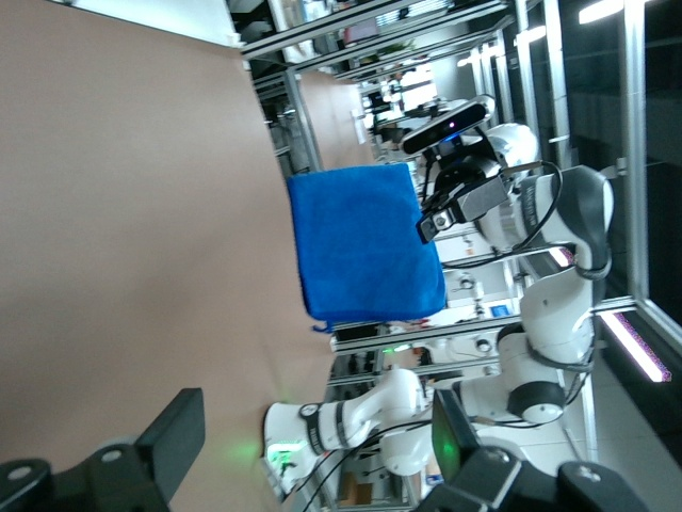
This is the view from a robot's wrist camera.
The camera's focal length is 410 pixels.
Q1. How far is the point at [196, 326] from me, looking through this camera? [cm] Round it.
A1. Close to 84 cm.

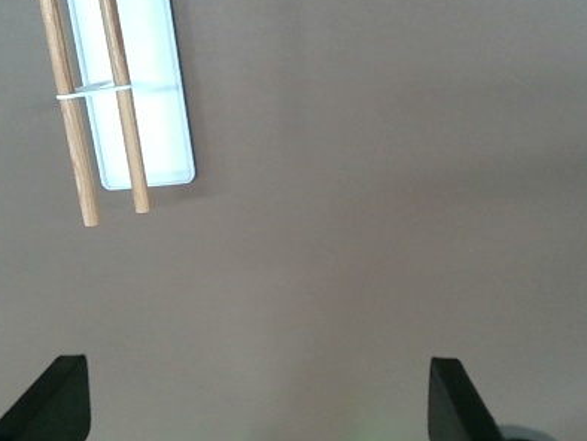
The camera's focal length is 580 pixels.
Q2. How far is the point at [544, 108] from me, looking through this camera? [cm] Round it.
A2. Close to 60 cm.

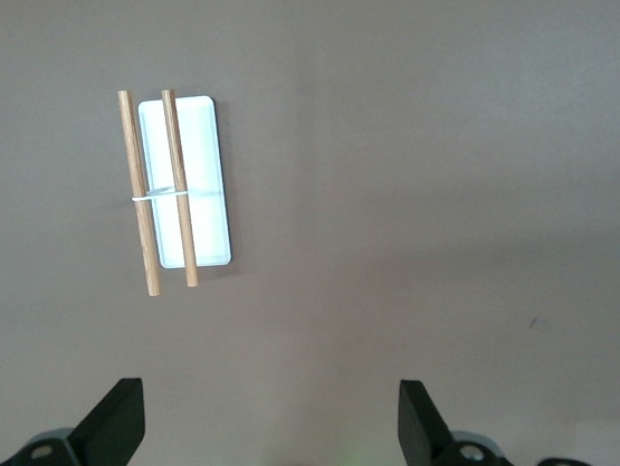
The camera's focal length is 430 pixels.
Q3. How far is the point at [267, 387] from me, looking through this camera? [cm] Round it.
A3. Close to 68 cm.

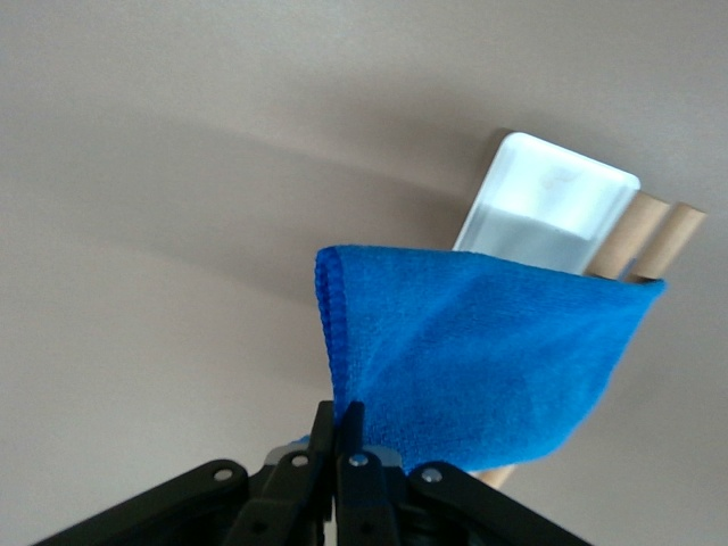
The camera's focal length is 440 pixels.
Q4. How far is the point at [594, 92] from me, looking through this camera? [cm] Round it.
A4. Close to 30 cm.

